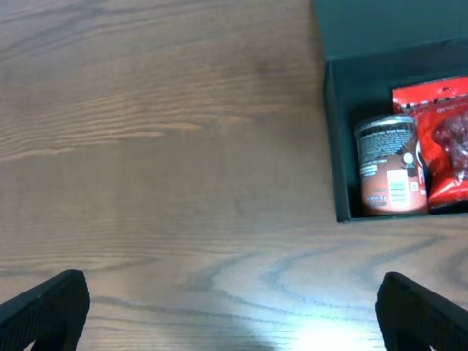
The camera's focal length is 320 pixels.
Measure the can for me, longest side.

About 10.2 cm.

How far off is the red snack bag from whoever took this picture?

About 34.8 cm.

What distance separates the can from the camera?

About 33.1 cm.

